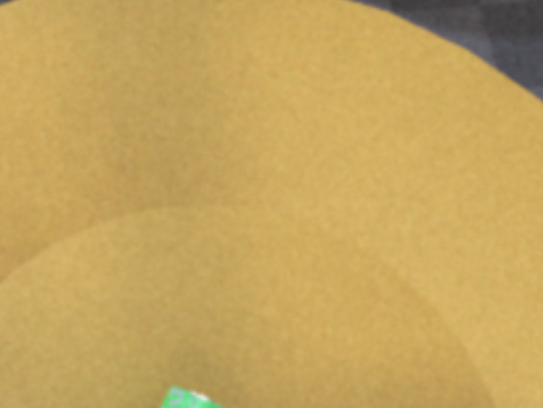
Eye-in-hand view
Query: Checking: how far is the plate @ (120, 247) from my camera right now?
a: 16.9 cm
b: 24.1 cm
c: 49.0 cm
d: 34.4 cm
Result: a: 16.9 cm
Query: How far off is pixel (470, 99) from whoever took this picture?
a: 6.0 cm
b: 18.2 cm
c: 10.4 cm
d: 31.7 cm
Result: b: 18.2 cm
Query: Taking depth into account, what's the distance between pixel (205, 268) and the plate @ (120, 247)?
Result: 1.8 cm
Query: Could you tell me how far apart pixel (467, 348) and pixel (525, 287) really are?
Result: 1.8 cm
